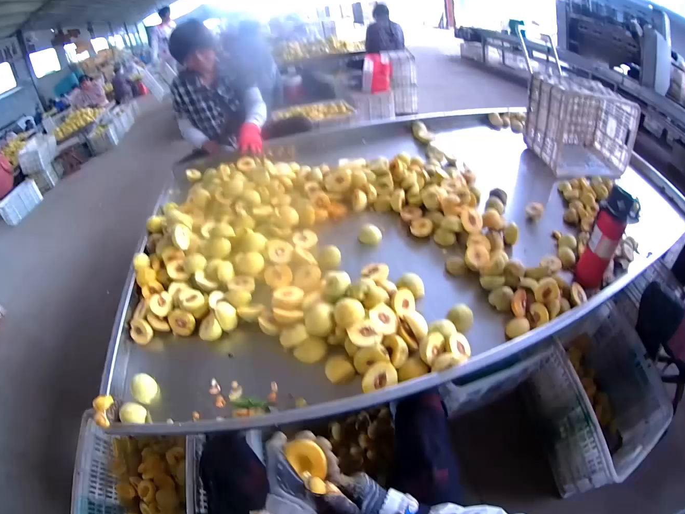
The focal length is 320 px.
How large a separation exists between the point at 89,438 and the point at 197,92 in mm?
1450

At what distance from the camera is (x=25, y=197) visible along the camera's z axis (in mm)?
1998

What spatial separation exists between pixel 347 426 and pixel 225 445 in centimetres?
29.3

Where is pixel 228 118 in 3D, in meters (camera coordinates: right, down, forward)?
(-0.563, -0.709, 1.443)

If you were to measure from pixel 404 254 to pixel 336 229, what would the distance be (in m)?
0.208

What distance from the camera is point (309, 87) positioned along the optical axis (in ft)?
9.974

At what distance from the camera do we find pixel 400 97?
7.905 feet

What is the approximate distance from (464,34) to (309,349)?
6.221m

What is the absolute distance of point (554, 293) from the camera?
0.585m

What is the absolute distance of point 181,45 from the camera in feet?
3.106

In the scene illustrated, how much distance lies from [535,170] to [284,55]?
2805 millimetres

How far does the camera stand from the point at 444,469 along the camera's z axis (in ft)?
1.447

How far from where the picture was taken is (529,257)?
1.091 metres

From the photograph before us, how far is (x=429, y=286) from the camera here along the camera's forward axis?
735 mm

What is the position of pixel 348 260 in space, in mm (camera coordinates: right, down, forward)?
(16, 8, 805)

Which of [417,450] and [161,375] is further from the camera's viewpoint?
[161,375]

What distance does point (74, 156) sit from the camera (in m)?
2.650

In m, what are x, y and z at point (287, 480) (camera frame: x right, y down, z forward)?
(-0.056, 0.287, 0.330)

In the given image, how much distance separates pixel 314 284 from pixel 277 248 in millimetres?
142
